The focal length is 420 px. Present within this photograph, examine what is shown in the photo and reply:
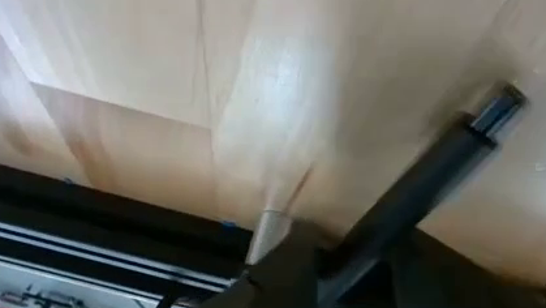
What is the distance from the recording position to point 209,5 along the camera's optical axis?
0.076m

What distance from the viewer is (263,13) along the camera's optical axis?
0.074m

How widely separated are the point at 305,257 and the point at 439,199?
0.106ft

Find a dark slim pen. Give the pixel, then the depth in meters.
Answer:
[420, 192], 0.088 meters

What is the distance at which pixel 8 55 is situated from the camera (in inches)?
4.11

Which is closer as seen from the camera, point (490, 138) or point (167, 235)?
point (490, 138)

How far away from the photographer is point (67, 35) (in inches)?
3.65

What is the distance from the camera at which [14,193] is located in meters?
0.159

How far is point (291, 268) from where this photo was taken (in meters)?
0.076

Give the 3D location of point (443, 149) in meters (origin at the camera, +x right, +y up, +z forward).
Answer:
(0.035, 0.001, 0.082)

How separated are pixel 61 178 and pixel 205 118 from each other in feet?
0.270

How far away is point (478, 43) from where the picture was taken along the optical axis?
0.066 metres

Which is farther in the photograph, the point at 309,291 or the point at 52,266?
the point at 52,266

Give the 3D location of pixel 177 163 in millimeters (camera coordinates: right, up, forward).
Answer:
(-27, -3, 127)

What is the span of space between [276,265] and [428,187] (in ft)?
0.118

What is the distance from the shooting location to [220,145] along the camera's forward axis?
0.370 feet

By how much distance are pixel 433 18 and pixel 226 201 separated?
0.306ft

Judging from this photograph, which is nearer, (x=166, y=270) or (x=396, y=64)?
(x=396, y=64)
